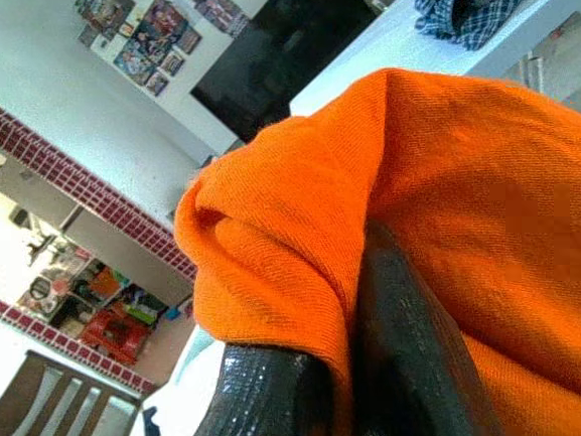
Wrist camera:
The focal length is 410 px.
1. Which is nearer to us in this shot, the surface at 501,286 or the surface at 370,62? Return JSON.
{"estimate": "surface at 501,286"}
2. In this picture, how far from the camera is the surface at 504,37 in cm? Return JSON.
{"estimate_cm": 61.2}
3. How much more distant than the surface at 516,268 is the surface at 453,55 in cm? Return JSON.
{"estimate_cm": 58.7}
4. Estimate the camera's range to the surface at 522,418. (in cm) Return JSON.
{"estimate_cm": 7.6}
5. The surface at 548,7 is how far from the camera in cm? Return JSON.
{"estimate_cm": 59.5}
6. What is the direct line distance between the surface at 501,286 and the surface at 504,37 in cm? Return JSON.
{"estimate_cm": 65.6}
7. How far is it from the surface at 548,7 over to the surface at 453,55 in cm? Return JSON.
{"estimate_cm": 14.0}
